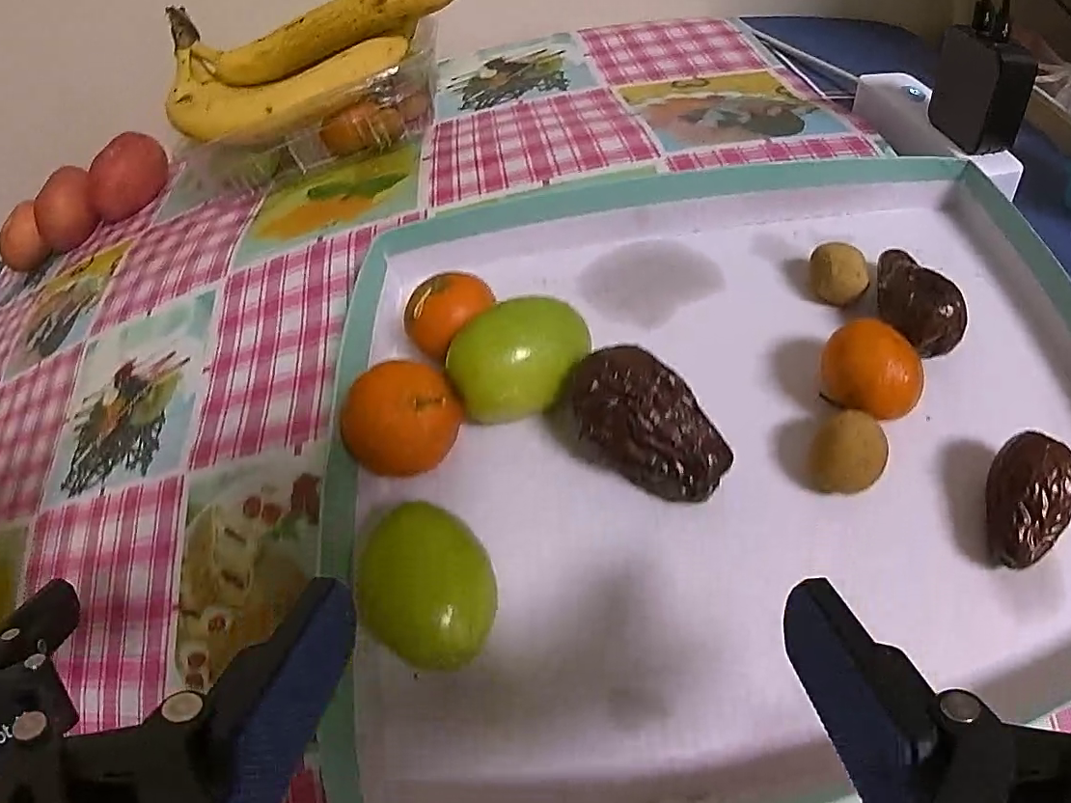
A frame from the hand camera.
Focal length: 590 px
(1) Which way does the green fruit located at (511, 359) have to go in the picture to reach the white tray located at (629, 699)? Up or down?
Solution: Down.
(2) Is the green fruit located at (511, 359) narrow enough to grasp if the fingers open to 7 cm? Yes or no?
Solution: Yes.
